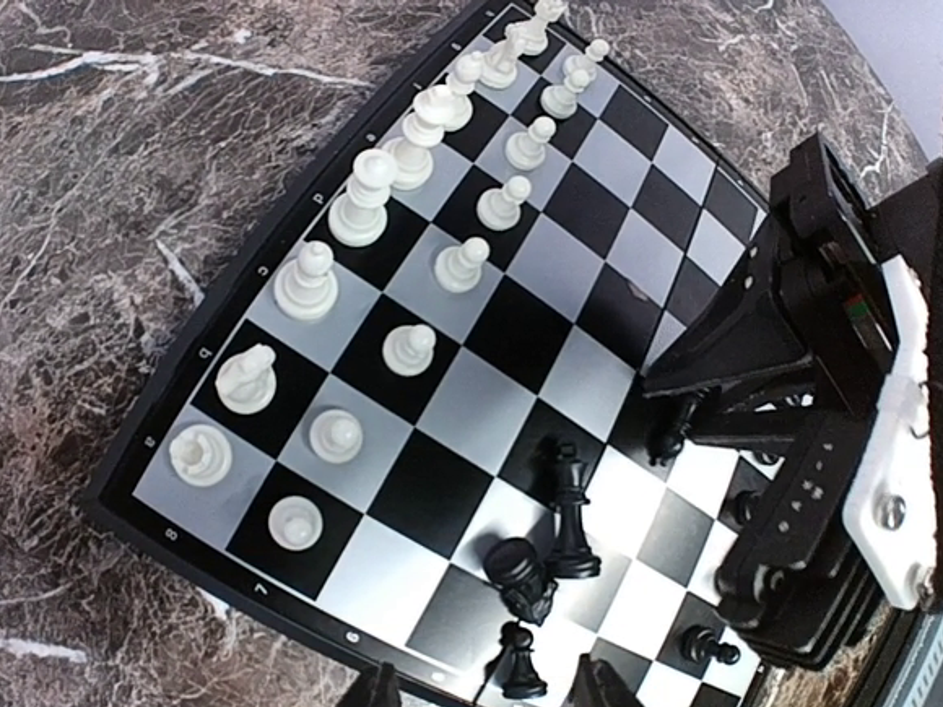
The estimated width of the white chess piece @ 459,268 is 2 cm.
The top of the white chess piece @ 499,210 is 4 cm above the tabletop.
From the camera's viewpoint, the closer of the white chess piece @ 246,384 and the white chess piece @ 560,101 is the white chess piece @ 246,384.
